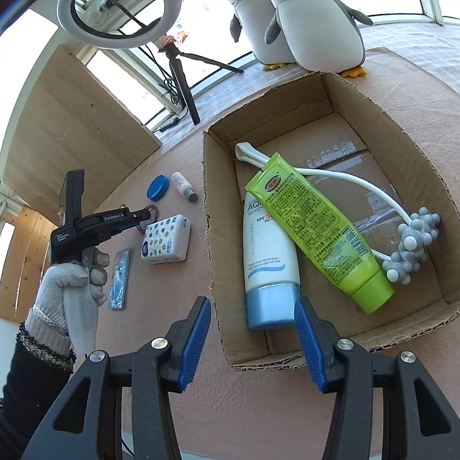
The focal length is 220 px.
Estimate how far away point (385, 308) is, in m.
0.140
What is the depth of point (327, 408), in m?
0.135
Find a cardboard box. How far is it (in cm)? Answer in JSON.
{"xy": [316, 120], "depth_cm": 23.5}
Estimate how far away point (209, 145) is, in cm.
23.1
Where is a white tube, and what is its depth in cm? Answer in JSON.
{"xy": [269, 251], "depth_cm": 17.2}
